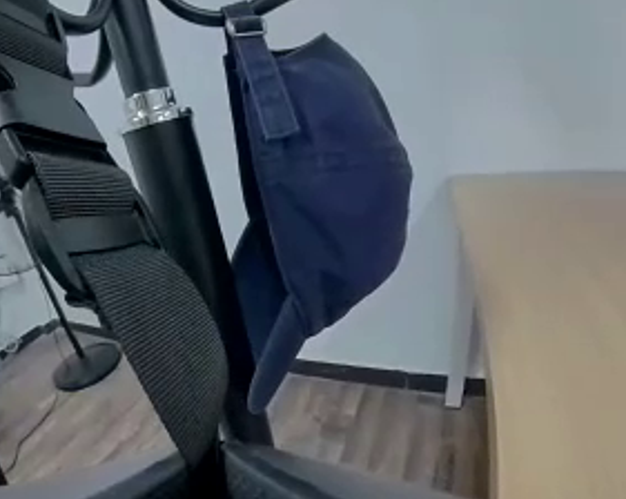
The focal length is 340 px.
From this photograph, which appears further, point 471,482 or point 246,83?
point 471,482

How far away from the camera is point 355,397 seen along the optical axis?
127.9 centimetres

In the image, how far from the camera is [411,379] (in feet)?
4.100

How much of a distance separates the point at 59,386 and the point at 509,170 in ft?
7.547

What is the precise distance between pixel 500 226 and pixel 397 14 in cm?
62.1

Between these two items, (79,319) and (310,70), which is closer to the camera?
(310,70)

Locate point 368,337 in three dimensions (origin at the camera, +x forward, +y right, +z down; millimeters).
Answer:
(1254, 211, 317)

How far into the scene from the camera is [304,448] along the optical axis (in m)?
1.094

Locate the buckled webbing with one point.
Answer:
(139,261)

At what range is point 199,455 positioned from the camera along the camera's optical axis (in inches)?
3.42

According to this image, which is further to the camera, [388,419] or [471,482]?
[388,419]

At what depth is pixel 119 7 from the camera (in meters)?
0.165

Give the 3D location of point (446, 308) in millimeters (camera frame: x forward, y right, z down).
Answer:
(1116, 437, 183)

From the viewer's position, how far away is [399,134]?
0.973 meters

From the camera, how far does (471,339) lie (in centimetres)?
112.7

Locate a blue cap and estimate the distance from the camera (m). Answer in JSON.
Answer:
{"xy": [326, 179], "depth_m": 0.191}

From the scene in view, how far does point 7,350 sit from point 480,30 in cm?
326.4

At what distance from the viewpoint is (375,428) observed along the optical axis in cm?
113.7

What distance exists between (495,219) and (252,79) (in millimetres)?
625
